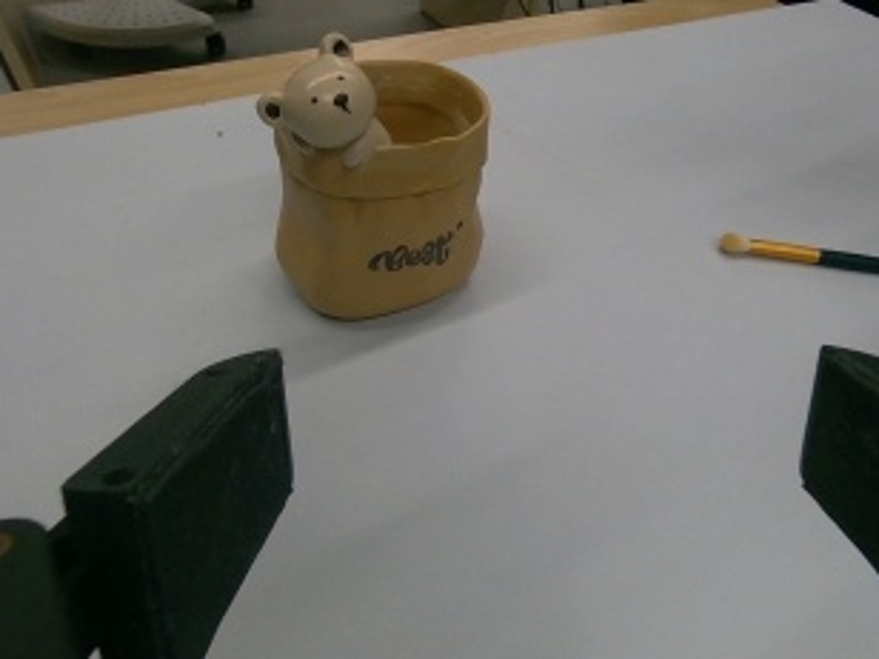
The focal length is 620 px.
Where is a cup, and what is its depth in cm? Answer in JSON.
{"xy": [380, 184], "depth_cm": 20.9}
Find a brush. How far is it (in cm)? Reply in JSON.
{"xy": [863, 261], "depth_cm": 30.6}
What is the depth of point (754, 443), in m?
0.231
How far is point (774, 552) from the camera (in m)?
0.202
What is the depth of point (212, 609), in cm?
7.4
